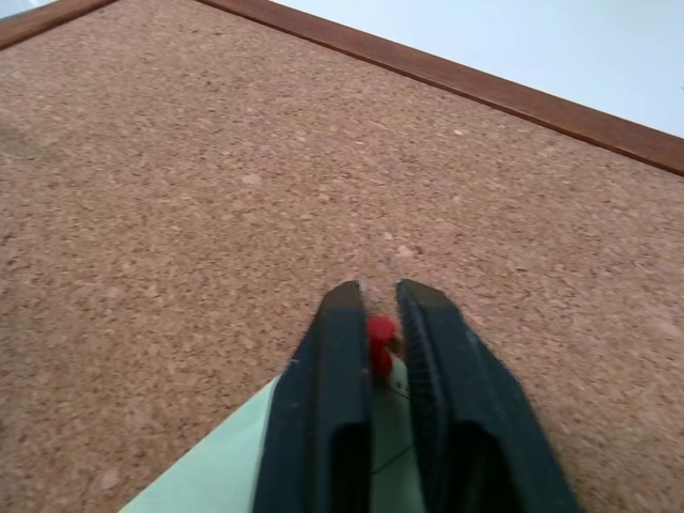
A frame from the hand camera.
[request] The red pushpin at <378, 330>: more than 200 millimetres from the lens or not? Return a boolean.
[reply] False
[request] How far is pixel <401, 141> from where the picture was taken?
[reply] 145 millimetres.
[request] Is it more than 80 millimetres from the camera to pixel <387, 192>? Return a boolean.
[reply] True
